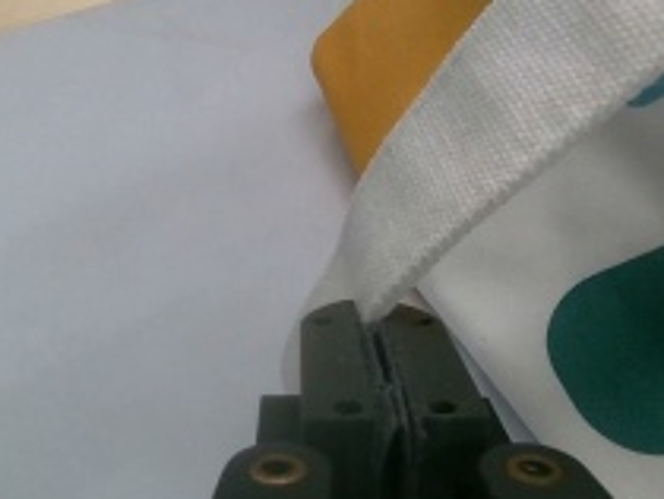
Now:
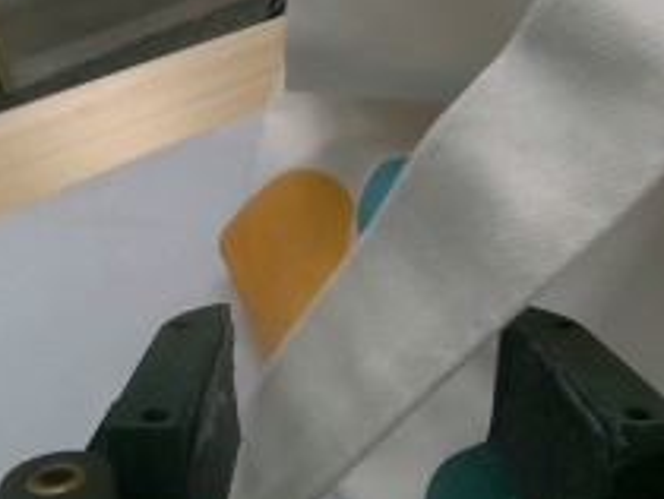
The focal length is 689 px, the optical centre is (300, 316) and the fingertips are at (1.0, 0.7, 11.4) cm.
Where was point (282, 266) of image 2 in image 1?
[396, 65]
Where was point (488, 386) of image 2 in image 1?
[648, 196]
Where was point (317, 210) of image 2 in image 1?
[445, 0]
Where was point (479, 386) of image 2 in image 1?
[636, 195]
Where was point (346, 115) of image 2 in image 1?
out of view
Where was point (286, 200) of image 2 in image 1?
out of view
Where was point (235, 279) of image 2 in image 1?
[329, 94]
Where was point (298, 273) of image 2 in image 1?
[413, 71]
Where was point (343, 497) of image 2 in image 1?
[440, 313]
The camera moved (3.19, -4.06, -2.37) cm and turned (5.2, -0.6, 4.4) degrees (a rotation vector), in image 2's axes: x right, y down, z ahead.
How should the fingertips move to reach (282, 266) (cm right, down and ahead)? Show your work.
Match in image 1: (396, 65)
Lens distortion: small
Without the rotation = (396, 65) rotated by (-5.2, 0.6, -4.4) degrees = (384, 127)
Shift in y = 127 - 266 = -139 px
Pixels from centre = 127 - 316 = -189 px
Depth = (focal length * move down - pixels from centre * move ahead) / shift = (689 * (-4.06) - (-189) * (-2.37)) / (-139) = (-2797.34 - 447.93) / (-139) = -3245.27 / (-139) = 23.3 cm
Right of the camera = (x - centre x) * depth / focal length = (282 - 300) * 23.3 / 689 = -0.6 cm
Down from the camera = (y - centre y) * depth / focal length = (266 - 316) * 23.3 / 689 = -1.7 cm
Offset = (right, down, depth) - fingertips = (-0.6, -1.7, 23.3) - (1.0, 0.7, 11.4) = (-1.6, -2.4, 11.9) cm
Would closing now pinch that exact spot? no
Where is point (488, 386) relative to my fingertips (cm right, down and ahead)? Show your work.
Match in image 1: (648, 196)
Lens distortion: small
Without the rotation = (648, 196) rotated by (-5.2, 0.6, -4.4) degrees = (645, 233)
Shift in x = 645 - 488 = 157 px
Pixels from centre = 645 - 300 = 345 px
Depth = (focal length * move right - pixels from centre * move ahead) / shift = (689 * 3.19 - 345 * (-2.37)) / 157 = (2197.91 - (-817.65)) / 157 = 3015.56 / 157 = 19.2 cm
Right of the camera = (x - centre x) * depth / focal length = (488 - 300) * 19.2 / 689 = 5.2 cm
Down from the camera = (y - centre y) * depth / focal length = (386 - 316) * 19.2 / 689 = 2.0 cm
Offset = (right, down, depth) - fingertips = (5.2, 2.0, 19.2) - (1.0, 0.7, 11.4) = (4.2, 1.3, 7.8) cm
Would closing now pinch that exact spot? no
